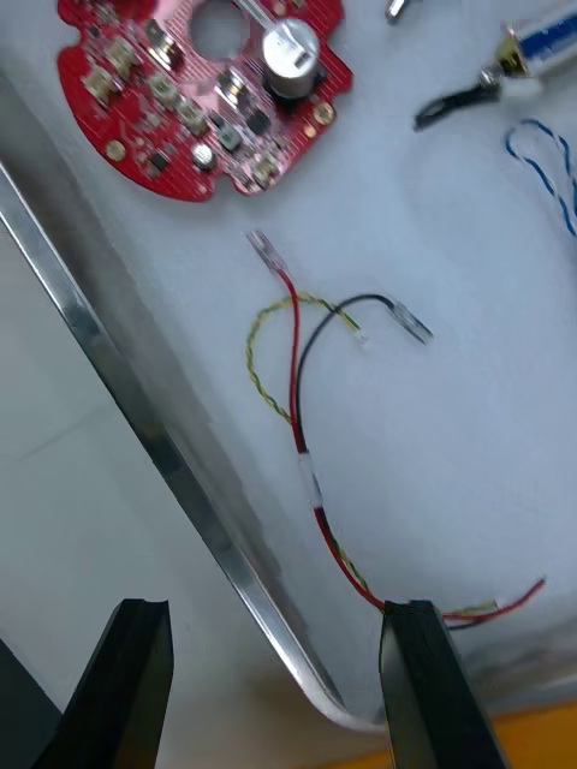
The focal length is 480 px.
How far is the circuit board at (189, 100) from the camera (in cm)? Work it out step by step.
Actual size ≈ 8.6 cm
Edge pixels: (67, 100), (332, 100)
Size in the image = 332 − 67 = 265 px
Depth = focal length × actual size / size in the image = 480 × 8.6 / 265 = 15.6 cm
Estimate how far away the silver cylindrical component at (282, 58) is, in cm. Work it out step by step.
Actual size ≈ 1.6 cm
Edge pixels: (262, 58), (319, 58)
Size in the image = 319 − 262 = 57 px
Depth = focal length × actual size / size in the image = 480 × 1.6 / 57 = 13.5 cm
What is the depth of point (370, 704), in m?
0.20
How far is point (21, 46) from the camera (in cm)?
15.9
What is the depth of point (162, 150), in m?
0.15
